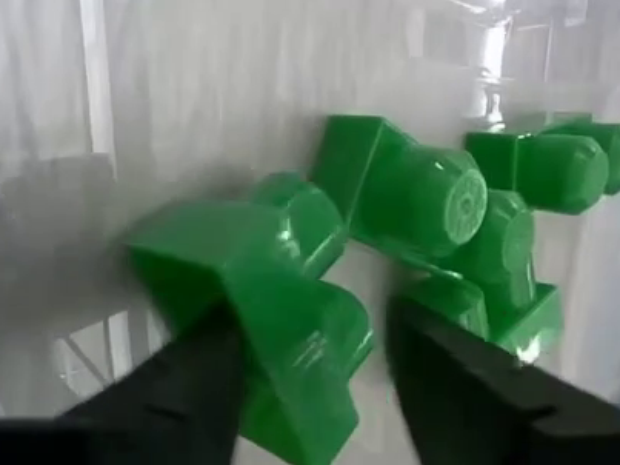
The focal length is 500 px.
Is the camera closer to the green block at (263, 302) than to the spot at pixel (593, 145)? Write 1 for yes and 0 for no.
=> 1
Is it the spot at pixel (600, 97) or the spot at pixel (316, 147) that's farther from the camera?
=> spot at pixel (600, 97)
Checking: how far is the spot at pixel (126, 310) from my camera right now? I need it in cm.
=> 11.0
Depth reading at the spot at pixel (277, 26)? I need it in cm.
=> 12.4
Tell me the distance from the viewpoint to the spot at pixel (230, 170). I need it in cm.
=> 12.2
